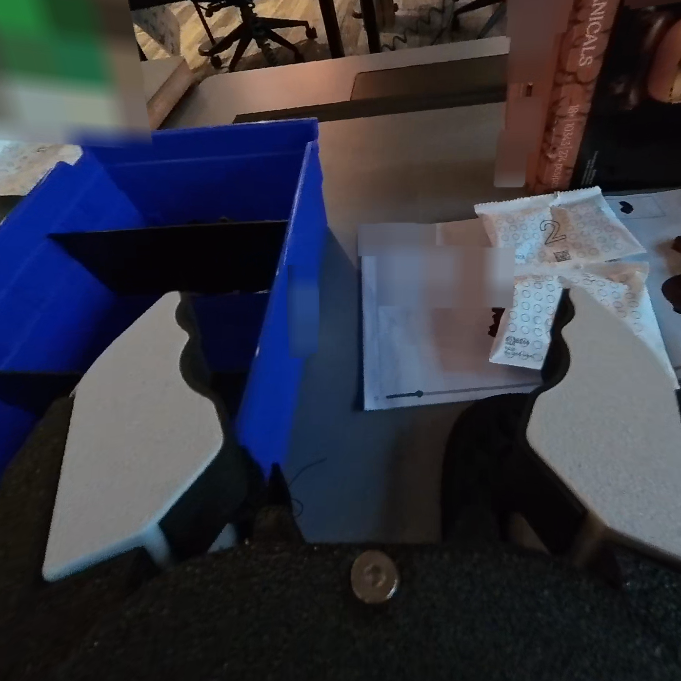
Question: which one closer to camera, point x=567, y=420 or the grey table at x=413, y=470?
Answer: point x=567, y=420

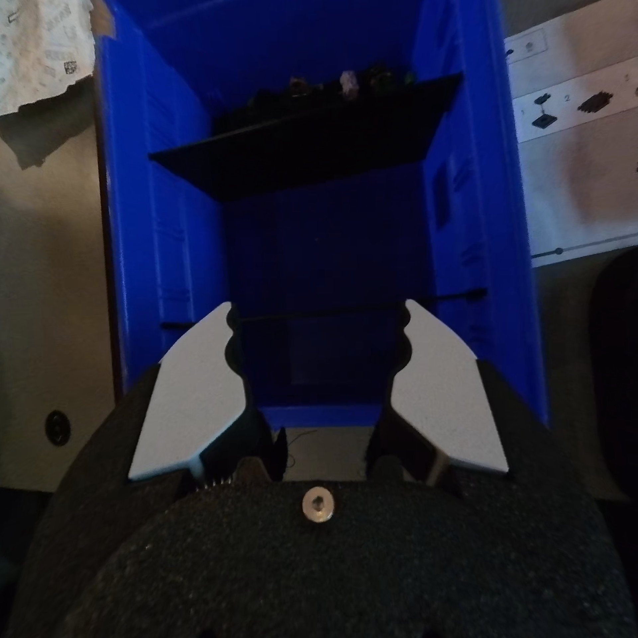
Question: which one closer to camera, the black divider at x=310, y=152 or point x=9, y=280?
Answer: black divider at x=310, y=152

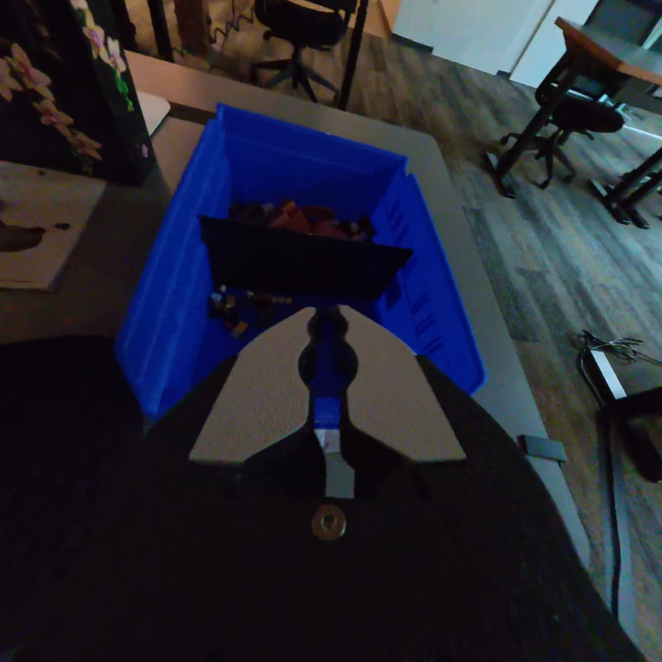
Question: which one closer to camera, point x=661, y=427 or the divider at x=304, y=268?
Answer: divider at x=304, y=268

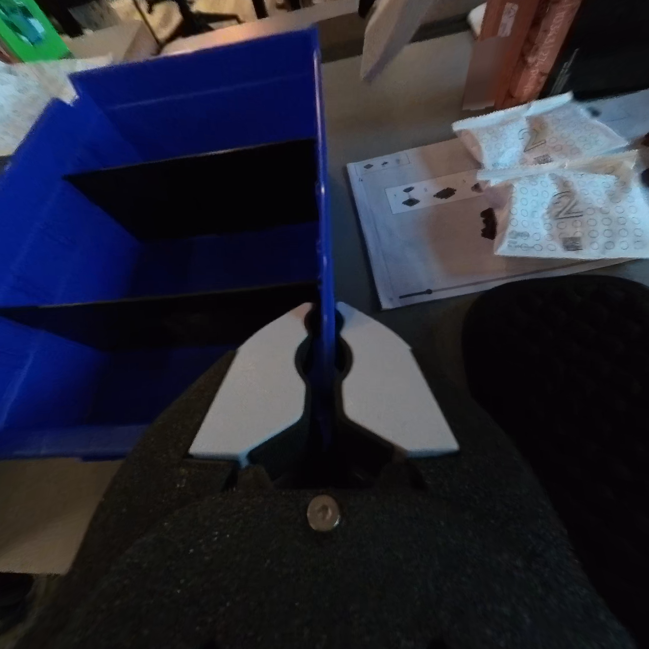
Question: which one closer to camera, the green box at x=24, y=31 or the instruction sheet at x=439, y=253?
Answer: instruction sheet

